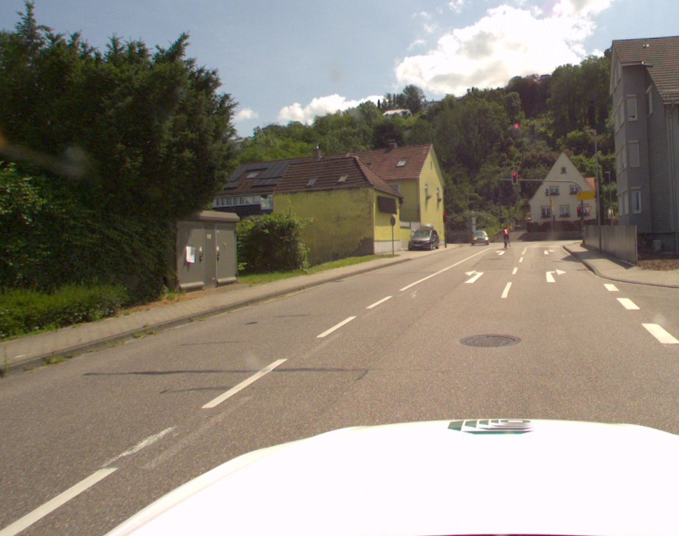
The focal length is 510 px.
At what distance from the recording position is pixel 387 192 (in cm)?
3610

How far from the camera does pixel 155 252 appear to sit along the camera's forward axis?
14.1m

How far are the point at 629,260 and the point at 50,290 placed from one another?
17124 mm

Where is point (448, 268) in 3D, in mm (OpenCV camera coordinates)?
(4662, 28, 21035)

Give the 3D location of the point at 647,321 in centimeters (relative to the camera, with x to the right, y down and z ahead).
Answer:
(492, 90, 724)

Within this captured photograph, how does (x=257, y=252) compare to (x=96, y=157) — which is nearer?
(x=96, y=157)

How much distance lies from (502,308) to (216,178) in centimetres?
836

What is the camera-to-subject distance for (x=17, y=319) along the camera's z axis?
1032 cm

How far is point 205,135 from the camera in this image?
43.8ft

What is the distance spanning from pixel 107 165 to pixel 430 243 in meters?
28.5

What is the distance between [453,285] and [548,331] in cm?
725

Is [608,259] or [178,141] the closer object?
[178,141]

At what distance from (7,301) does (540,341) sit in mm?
8937

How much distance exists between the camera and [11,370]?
8.08 meters

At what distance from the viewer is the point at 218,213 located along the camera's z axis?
55.0 ft

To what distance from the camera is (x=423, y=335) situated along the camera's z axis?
7446 mm

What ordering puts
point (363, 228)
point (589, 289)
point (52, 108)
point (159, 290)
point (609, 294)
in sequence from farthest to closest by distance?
point (363, 228) > point (159, 290) > point (52, 108) > point (589, 289) > point (609, 294)

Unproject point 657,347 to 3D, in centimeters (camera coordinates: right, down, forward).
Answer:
(389, 102, 553)

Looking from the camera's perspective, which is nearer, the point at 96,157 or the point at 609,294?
the point at 609,294

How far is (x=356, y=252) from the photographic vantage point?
35372mm

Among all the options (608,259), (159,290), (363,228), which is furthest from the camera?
(363,228)

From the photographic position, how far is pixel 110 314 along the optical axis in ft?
38.9

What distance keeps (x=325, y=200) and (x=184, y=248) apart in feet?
72.4
